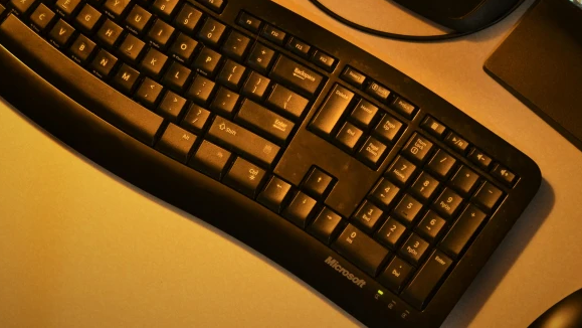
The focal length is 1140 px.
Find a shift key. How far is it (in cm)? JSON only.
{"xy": [243, 141], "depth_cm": 76.6}
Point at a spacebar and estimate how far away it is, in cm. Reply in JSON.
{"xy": [78, 82], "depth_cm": 78.2}
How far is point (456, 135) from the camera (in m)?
0.758
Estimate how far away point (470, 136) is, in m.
0.760
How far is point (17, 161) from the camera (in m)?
0.800
